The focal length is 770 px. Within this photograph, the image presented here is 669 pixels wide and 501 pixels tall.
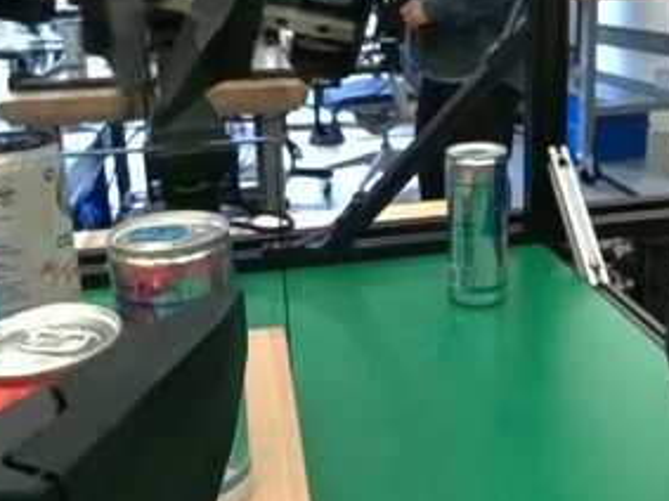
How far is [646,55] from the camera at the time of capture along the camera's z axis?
15.005 ft

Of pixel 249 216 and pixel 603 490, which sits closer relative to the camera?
pixel 603 490

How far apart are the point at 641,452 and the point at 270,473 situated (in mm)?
235

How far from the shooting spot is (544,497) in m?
0.444

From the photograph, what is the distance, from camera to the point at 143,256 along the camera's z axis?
33.8 centimetres

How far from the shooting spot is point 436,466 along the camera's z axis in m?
0.478

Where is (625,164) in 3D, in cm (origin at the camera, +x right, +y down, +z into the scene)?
(179.7, -53.3, 457.7)

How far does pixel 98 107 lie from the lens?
1893 mm

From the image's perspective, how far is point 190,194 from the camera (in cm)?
71.4

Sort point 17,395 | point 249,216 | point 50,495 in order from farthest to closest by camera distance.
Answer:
point 249,216, point 17,395, point 50,495

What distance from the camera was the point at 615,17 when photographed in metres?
4.684

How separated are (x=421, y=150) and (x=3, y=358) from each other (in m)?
0.595

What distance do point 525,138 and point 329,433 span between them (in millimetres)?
439

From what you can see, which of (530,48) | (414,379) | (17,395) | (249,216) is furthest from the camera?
(249,216)

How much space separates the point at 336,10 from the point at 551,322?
0.389 m

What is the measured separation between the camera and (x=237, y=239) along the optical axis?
2.717 feet

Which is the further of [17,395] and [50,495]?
[17,395]

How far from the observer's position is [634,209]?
89.1 centimetres

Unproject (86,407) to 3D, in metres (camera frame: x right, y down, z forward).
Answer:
(-0.022, 0.014, 0.072)

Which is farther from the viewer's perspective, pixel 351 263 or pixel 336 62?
pixel 351 263

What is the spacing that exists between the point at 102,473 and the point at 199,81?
0.919 feet

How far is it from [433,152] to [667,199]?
1.052 ft

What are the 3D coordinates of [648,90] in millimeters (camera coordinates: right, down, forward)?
(1953, -989, 4554)
